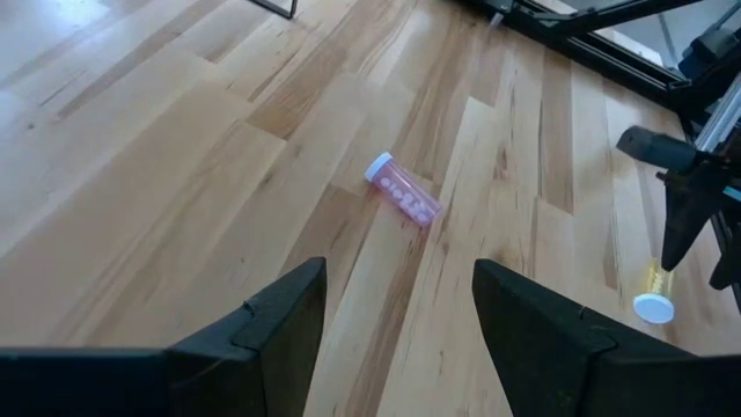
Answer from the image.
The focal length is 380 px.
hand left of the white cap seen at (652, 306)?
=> yep
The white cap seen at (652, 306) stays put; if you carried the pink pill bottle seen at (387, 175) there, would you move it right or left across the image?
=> right
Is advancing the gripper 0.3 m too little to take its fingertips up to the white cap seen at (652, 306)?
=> nope
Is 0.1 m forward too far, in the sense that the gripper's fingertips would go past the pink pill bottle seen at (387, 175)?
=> nope
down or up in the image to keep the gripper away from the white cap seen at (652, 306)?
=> up
